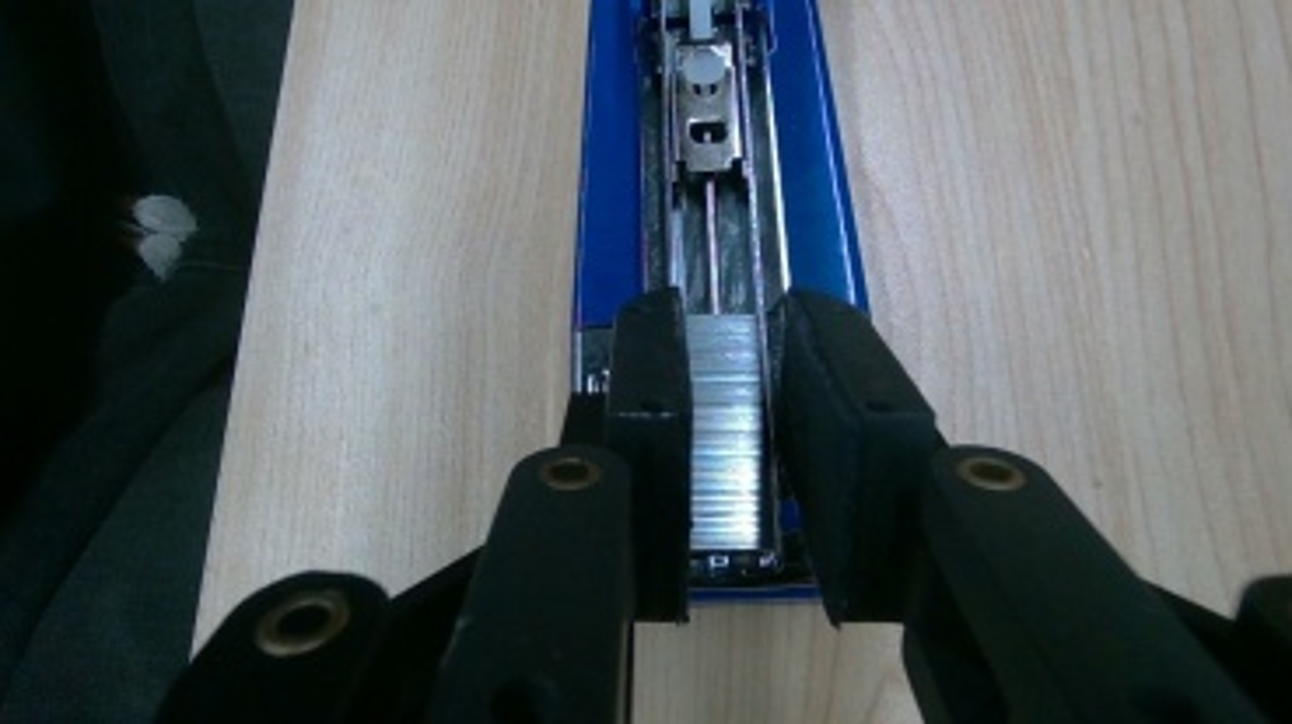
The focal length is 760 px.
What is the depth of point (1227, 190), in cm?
15.2
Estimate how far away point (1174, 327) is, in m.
0.146
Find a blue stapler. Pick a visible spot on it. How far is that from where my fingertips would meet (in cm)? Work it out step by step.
Where the fingertips would meet: pixel (727, 348), depth ≈ 11.2 cm
Blue stapler: pixel (716, 218), depth ≈ 13.1 cm
Forward = object depth − fingertip depth = 13.1 − 11.2 = 1.9 cm
Right of the fingertips ≈ 0.0 cm
Down from the fingertips ≈ -2.1 cm
Distance = √(forward² + right² + down²) = √(1.9² + 0.0² + (-2.1)²) = 2.8 cm
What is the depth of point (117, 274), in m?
0.259
